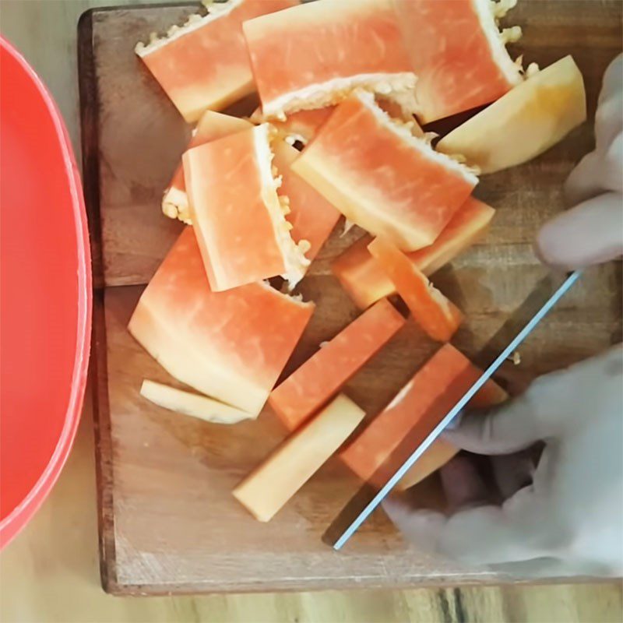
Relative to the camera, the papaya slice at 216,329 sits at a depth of 72.5 cm.
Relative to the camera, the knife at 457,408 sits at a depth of 72.4 cm.
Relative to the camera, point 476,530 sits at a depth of 69.6 cm.
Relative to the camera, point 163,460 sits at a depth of 73.1 cm.
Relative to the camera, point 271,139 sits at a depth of 72.1 cm.
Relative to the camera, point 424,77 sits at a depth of 73.6 cm.
